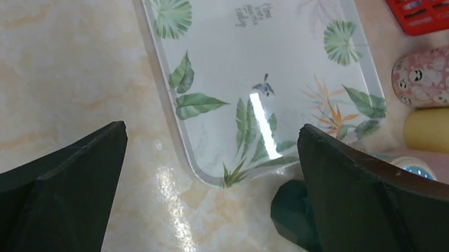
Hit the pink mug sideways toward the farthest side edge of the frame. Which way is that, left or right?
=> left
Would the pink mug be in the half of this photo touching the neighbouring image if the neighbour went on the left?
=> no
